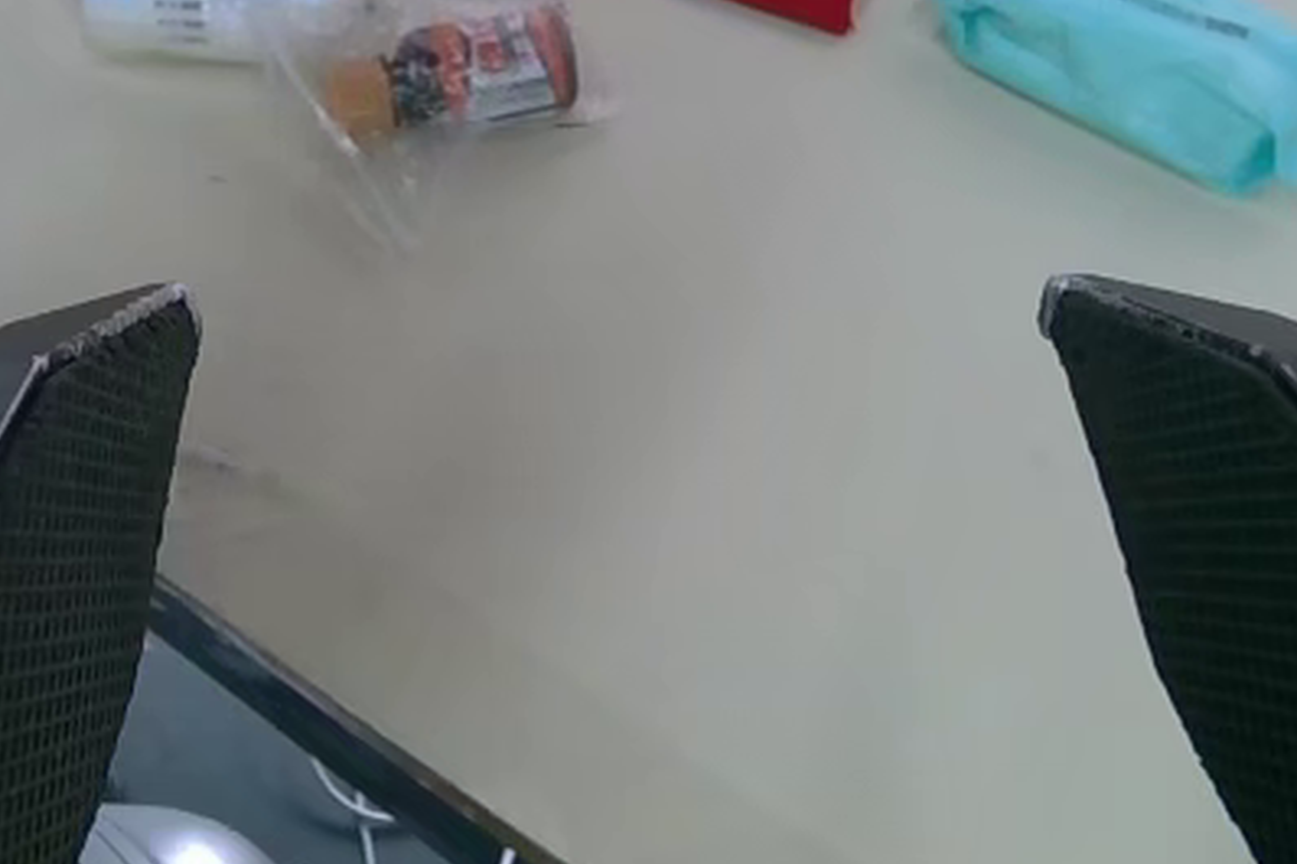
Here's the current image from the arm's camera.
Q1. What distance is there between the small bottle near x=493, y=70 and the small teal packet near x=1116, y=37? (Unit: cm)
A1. 15.4

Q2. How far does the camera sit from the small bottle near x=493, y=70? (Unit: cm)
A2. 31.7

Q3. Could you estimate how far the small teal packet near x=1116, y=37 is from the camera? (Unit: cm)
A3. 31.2

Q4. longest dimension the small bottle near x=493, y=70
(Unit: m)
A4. 0.062

